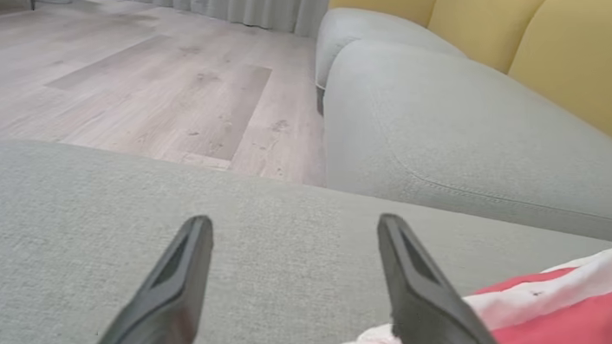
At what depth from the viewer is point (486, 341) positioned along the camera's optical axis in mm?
69

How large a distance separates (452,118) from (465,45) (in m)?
1.375

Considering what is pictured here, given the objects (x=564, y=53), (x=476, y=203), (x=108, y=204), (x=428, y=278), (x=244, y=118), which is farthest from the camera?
(x=244, y=118)

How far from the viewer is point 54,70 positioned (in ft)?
5.233

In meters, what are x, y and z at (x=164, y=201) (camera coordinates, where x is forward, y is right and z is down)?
(0.304, -0.103, 0.021)

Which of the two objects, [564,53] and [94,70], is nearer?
[564,53]

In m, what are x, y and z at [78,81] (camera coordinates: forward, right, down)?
(1.547, -0.838, -0.333)

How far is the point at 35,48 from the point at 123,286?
79.00 inches

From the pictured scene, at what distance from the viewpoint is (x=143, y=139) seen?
1223mm

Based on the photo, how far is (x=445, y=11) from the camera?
231.6cm

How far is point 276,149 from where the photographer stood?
135.1 cm

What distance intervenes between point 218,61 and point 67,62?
72.3 centimetres

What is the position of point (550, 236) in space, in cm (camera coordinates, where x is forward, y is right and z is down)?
(38.0, 21.8, 5.8)

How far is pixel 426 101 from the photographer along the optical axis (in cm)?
79.0

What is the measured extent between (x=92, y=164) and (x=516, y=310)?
0.322m

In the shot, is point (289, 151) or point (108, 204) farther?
point (289, 151)

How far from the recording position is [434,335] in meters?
0.076

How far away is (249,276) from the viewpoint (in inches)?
9.42

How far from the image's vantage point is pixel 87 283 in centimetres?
21.3

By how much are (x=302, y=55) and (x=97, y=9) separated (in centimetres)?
139.8

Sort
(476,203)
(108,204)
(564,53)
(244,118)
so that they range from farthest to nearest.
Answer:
1. (244,118)
2. (564,53)
3. (476,203)
4. (108,204)

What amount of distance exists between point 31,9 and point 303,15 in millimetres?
1906

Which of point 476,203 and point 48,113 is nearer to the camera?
point 476,203
